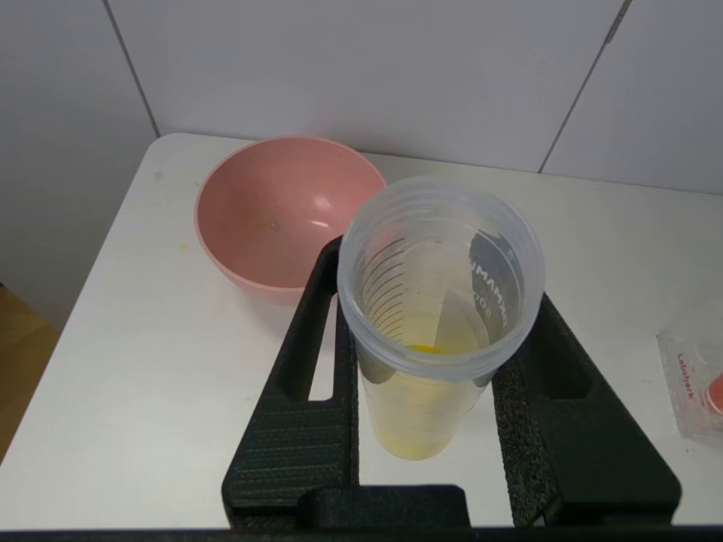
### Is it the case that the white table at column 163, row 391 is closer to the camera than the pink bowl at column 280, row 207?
yes

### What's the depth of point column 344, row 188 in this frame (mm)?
About 426 mm.

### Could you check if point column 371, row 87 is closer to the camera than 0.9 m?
yes

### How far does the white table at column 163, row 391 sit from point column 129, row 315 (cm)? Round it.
Estimated: 8 cm.

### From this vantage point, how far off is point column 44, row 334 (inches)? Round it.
Looks like 48 in.

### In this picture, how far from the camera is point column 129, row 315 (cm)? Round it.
Roughly 41 cm.

